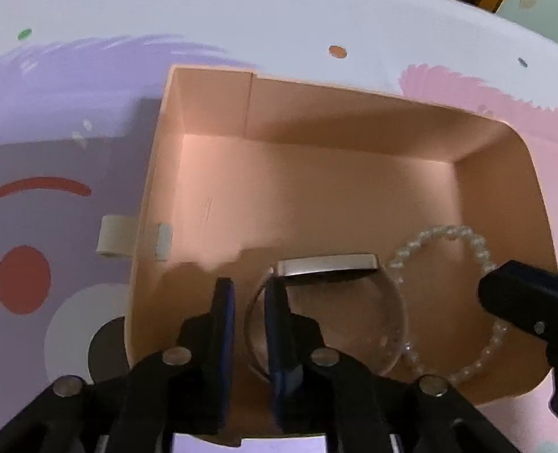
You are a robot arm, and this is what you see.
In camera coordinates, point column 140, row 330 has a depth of ten centimetres.
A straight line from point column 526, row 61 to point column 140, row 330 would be thirty-eight centimetres long.
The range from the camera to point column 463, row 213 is eighteen centimetres.
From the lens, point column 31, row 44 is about eighteen centimetres away.
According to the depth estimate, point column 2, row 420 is eleven centimetres from the camera.
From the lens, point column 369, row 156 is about eighteen centimetres away.
